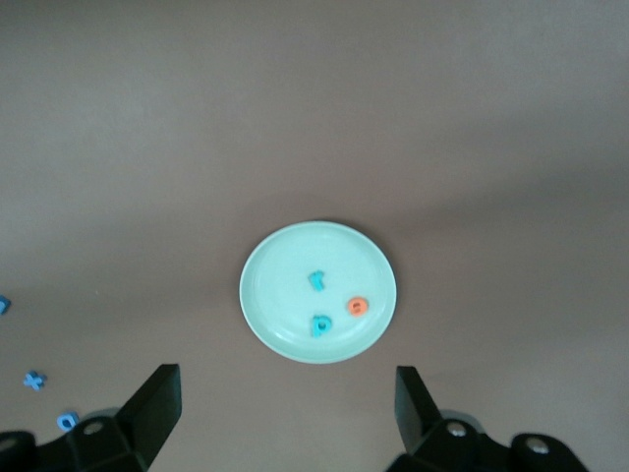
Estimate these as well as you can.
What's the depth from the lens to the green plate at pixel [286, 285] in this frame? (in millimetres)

Approximately 500 millimetres.

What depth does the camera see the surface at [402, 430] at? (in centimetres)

I'd say 13.7 centimetres.

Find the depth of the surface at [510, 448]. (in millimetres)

101 millimetres or so.

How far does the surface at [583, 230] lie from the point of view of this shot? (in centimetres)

Depth: 46.2 centimetres.

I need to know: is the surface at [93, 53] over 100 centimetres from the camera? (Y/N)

N.

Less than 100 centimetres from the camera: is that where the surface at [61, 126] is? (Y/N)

Y.

